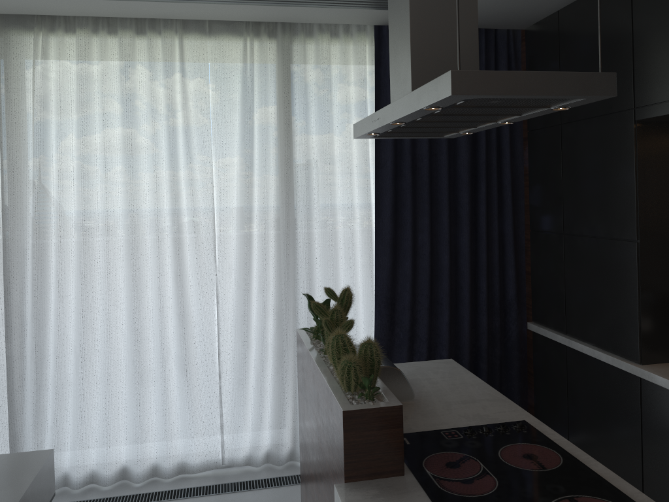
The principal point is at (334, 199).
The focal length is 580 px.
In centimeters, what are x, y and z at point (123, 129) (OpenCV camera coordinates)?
(-116, -39, 316)

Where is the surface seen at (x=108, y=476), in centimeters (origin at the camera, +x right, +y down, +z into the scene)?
(-123, 151, 315)

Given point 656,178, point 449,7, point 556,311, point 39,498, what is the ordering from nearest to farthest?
point 449,7, point 39,498, point 656,178, point 556,311

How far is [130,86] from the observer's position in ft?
10.3

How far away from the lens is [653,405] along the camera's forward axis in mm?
2538

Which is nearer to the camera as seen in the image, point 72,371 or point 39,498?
point 39,498

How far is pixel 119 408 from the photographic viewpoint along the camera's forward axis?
3.20m

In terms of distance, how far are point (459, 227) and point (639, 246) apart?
109 centimetres

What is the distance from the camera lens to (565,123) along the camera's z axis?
3145mm

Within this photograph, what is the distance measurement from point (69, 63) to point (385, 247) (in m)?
2.04

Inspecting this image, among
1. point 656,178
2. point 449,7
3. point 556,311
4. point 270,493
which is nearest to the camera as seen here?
point 449,7

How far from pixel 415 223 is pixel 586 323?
41.9 inches

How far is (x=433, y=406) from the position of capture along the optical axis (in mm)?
2180

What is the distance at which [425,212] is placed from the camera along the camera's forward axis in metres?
3.44

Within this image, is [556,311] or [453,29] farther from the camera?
[556,311]

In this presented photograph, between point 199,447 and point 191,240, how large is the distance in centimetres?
117

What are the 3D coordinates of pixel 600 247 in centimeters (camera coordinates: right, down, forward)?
(132, 24, 287)

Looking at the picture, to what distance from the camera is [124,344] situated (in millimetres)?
3220

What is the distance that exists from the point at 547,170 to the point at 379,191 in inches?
38.2

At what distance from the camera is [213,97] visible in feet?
10.8

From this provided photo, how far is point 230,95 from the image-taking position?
329cm

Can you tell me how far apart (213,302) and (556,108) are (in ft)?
7.42

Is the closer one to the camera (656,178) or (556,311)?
(656,178)
